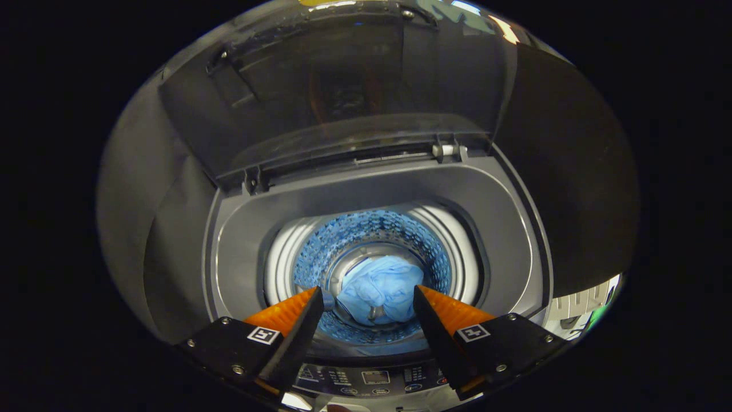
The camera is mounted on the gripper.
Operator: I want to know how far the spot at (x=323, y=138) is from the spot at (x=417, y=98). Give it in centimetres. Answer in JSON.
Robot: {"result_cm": 12.7}
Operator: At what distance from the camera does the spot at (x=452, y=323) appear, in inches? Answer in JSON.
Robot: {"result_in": 3.2}
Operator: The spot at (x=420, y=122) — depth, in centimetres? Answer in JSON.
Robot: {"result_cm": 20.1}
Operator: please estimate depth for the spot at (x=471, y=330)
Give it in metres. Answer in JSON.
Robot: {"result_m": 0.063}
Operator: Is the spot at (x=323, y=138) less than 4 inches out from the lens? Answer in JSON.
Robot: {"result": false}
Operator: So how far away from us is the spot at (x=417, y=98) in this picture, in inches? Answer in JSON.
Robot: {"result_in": 6.7}
